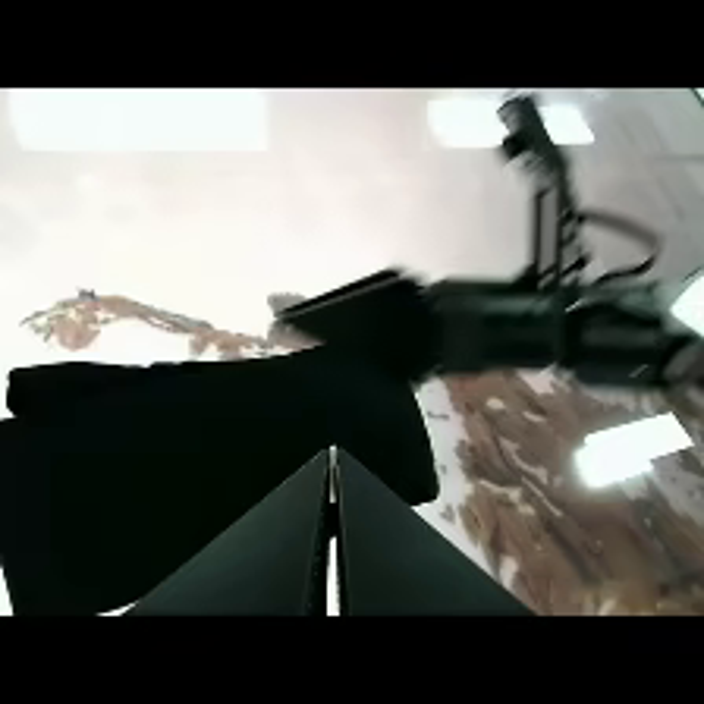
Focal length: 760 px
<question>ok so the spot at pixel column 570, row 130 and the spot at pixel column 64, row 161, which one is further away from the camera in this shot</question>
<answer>The spot at pixel column 570, row 130</answer>
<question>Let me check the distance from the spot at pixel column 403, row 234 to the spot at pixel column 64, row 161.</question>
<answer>12.9 in</answer>
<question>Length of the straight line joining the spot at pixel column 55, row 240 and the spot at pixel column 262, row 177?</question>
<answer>8.4 in</answer>
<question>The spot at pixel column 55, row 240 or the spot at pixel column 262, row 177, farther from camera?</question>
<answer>The spot at pixel column 262, row 177</answer>
